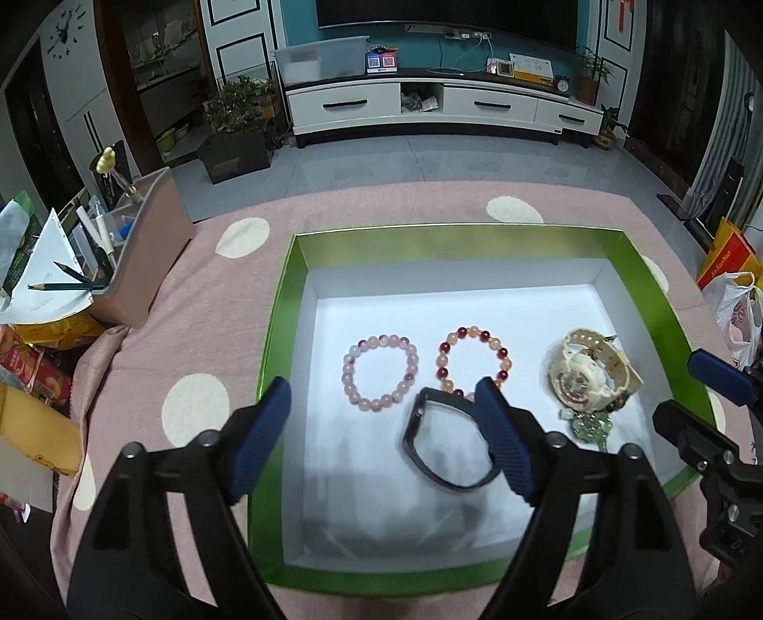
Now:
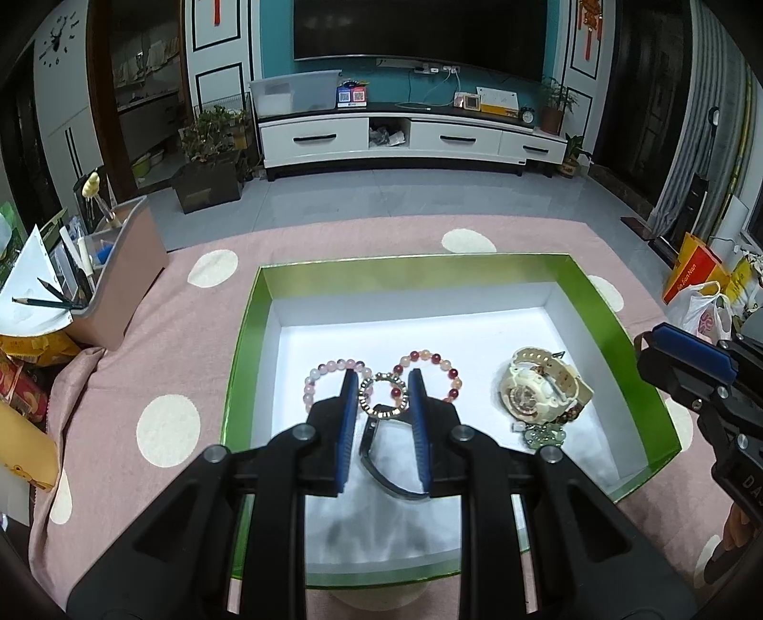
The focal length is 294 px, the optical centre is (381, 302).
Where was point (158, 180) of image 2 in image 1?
[184, 153]
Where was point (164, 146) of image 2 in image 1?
[189, 119]
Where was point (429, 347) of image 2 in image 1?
[478, 323]
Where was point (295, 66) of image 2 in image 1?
[320, 34]
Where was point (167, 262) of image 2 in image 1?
[194, 233]
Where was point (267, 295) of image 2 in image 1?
[303, 265]
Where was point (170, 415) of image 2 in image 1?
[196, 396]
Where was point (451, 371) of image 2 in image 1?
[500, 350]
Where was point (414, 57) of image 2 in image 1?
[444, 23]
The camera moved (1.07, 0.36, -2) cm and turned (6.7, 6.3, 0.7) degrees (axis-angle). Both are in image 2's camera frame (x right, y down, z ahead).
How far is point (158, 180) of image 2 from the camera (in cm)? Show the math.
Match in image 1: (184, 153)
Lens distortion: too large to triangulate
Depth by eye ~ 182.9 cm
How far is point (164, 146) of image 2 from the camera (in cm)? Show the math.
Match in image 1: (189, 119)
Lens distortion: too large to triangulate
Depth by eye ~ 230.2 cm
